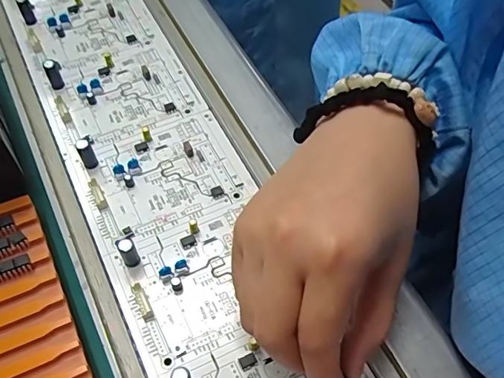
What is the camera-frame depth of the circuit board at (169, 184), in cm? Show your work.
Edge pixels: (70, 177), (253, 178)
Real span parallel to the image plane ≈ 12.5 cm
Apparent span = √((253 − 70)² + (178 − 177)²) = 183 px
Focal length ≈ 460 px
Distance from the camera = focal length × real span ÷ apparent span = 460 × 12.5 ÷ 183 = 31.4 cm
